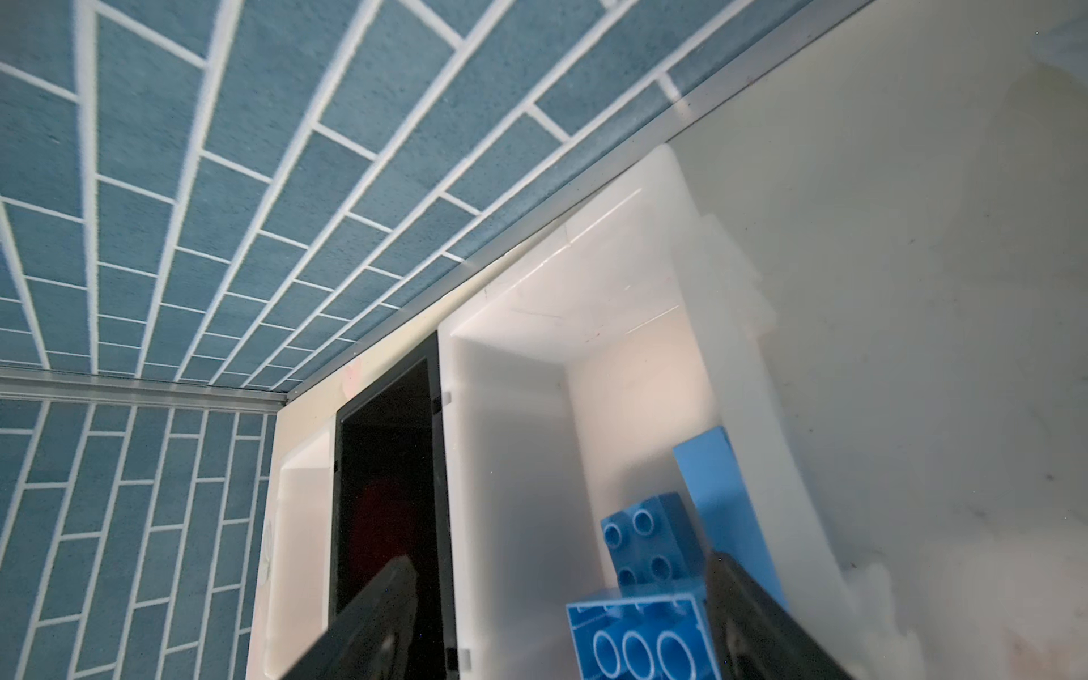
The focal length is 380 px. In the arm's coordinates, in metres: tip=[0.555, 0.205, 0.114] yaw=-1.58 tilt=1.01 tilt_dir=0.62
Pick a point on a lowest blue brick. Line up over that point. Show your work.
Lowest blue brick: at (641, 642)
Going straight down, the gripper lands at: (679, 540)
Gap right in the image ≈ -0.006 m
Gap up in the image ≈ -0.028 m
Image right, in the arm's axes = (cos(yaw), sin(yaw)) = (cos(-1.58), sin(-1.58)) = (-0.009, -1.000)
Image up, in the arm's axes = (-sin(yaw), cos(yaw)) = (1.000, -0.009)
Move = gap right × image right + gap up × image up = -0.006 × (-0.009, -1.000) + (-0.028) × (1.000, -0.009) = (-0.028, 0.006) m
Target = tip + move = (0.555, 0.205) + (-0.028, 0.006) = (0.527, 0.211) m
Distance to move = √((-0.028)² + 0.006²) = 0.029 m
Lined up before moving (within 0.02 m)? 0.029 ≥ 0.02, so no
